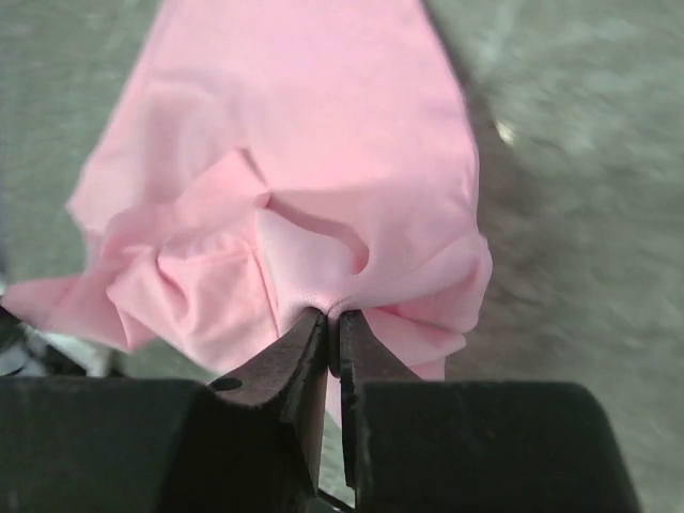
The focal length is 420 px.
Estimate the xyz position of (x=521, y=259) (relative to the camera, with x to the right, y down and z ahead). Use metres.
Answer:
(0.100, 0.003, 0.247)

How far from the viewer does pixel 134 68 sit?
16.48 inches

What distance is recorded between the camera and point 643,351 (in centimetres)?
22.0

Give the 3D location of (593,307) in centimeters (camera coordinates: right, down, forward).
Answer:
(13.4, 2.9, 23.0)

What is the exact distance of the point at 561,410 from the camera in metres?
0.033

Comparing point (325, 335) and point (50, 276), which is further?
point (50, 276)

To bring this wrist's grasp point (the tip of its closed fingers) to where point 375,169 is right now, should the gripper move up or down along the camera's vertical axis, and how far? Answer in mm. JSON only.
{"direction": "up", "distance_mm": 73}

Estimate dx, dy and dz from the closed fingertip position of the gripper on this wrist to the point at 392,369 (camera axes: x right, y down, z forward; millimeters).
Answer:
(14, 4, -66)

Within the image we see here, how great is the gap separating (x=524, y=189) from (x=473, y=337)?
0.316 ft

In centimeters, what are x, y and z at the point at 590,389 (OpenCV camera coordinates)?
(13.6, 7.6, 23.5)

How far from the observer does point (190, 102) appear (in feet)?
1.168

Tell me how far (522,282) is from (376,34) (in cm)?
18.0

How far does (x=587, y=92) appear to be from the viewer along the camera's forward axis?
0.219 meters

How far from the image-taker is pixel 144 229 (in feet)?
1.181

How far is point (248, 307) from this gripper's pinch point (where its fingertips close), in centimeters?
15.5

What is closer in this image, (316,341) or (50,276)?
(316,341)

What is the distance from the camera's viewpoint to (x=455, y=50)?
25.1 centimetres

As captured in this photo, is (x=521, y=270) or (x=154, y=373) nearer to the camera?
(x=521, y=270)

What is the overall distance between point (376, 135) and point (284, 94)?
0.281 feet

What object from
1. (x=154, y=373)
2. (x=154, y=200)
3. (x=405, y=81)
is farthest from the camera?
(x=154, y=373)

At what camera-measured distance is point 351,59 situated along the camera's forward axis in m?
0.279

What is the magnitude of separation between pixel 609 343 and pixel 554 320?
3.0 cm

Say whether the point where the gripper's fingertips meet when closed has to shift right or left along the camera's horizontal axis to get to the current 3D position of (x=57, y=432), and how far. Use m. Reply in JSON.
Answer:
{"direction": "left", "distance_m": 0.017}

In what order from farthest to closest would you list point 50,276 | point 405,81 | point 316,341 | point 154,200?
point 50,276 > point 154,200 > point 405,81 > point 316,341

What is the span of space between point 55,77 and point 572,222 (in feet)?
1.924

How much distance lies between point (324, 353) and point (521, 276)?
188 millimetres

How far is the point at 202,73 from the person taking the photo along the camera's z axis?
1.140ft
